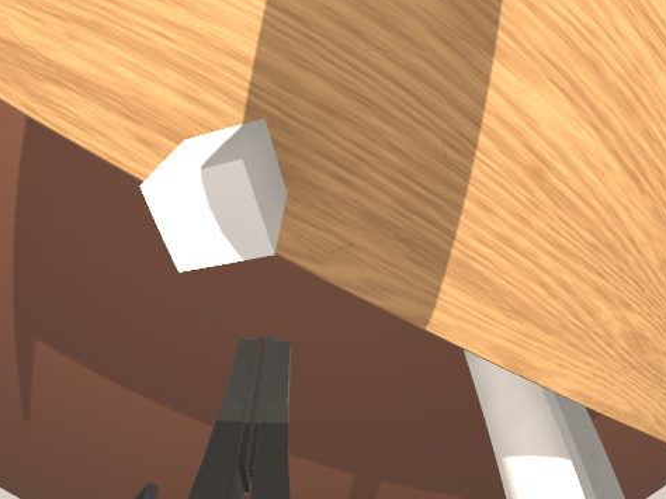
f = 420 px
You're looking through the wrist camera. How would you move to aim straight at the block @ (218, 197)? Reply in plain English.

Go 1.3 centimetres to the left and 2.6 centimetres up.

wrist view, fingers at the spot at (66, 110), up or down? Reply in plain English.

Nudge it up.

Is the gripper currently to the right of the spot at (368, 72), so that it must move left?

no

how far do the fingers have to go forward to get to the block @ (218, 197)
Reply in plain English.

It's 2.6 centimetres.

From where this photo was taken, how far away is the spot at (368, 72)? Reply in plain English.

Somewhere near 11.9 centimetres.

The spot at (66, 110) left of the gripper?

yes

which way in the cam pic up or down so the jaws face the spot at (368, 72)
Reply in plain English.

Up from the camera's view.

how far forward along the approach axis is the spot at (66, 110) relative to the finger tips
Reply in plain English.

I'd say 6.4 centimetres.

